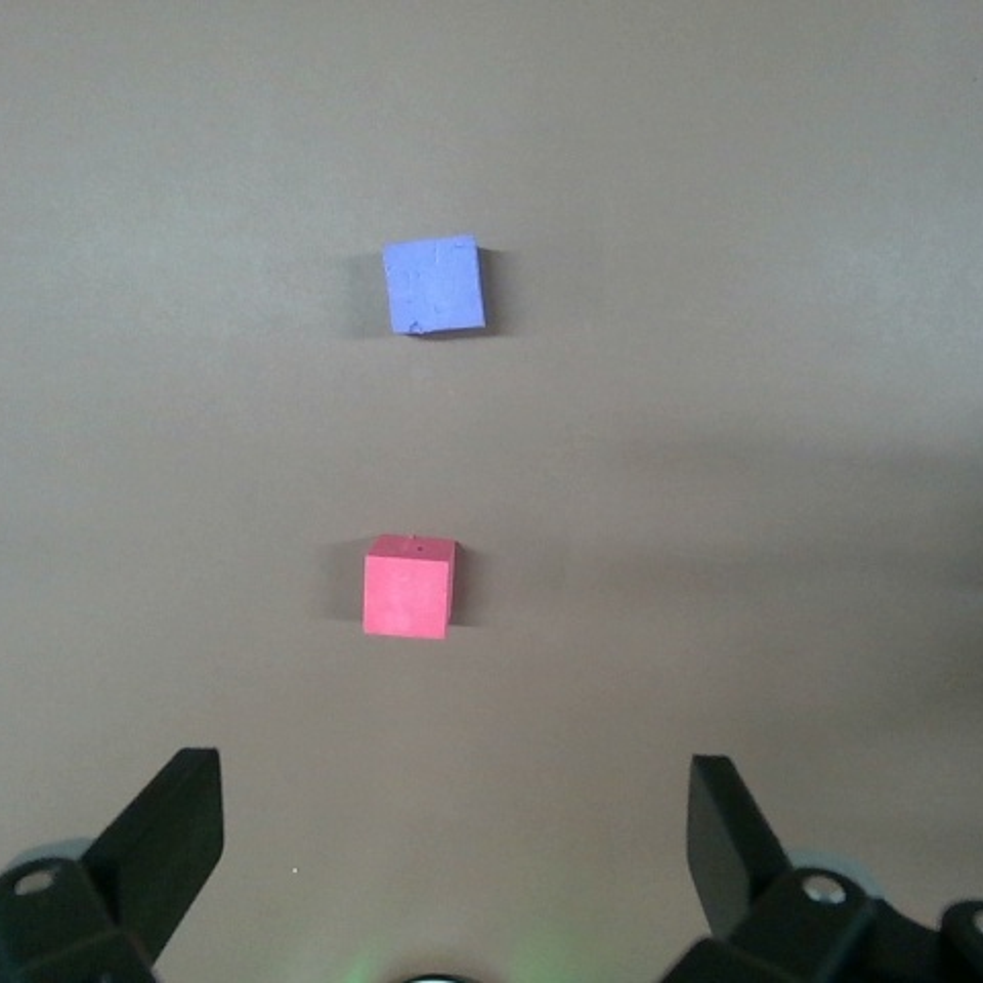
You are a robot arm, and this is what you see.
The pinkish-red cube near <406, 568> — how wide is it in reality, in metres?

0.062m or so.

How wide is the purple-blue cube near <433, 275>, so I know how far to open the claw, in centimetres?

My estimate is 6.1cm.

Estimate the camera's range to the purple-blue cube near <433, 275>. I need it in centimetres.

It's about 52.7cm away.

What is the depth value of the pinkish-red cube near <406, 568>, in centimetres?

Around 56.6cm.

